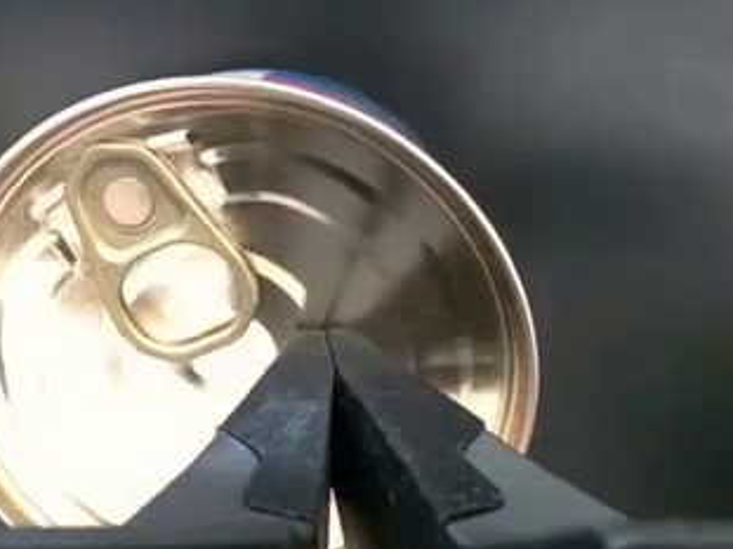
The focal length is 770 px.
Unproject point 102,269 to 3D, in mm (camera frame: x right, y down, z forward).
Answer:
(-43, -1, 119)

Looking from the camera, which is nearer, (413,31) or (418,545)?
(418,545)

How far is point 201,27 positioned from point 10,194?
0.137ft

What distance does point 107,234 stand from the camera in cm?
11.7

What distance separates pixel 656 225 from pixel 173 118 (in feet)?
0.279

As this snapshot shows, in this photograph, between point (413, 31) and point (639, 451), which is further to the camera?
point (639, 451)

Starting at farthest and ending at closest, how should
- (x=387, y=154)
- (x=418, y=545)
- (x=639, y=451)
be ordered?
1. (x=639, y=451)
2. (x=387, y=154)
3. (x=418, y=545)

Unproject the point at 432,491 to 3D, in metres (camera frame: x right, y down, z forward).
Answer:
(0.005, 0.018, 0.066)

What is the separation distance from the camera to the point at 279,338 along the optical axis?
0.397ft

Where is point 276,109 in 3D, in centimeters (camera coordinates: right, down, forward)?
(-1.3, -2.3, 10.7)

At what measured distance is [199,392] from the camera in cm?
12.4

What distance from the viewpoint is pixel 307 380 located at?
0.286ft

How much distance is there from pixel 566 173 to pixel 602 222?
11mm

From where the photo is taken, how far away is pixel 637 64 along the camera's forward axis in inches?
5.08

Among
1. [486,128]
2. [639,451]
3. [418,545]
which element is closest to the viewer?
[418,545]

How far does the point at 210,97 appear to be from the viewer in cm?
10.7

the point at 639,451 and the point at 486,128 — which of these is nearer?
the point at 486,128

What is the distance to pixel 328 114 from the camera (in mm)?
107

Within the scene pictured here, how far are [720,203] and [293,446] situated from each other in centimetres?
9.8

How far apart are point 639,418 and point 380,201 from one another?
75 millimetres

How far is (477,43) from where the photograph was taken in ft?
0.416

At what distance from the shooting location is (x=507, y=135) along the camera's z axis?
133 millimetres

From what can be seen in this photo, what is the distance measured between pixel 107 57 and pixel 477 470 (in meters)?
0.094
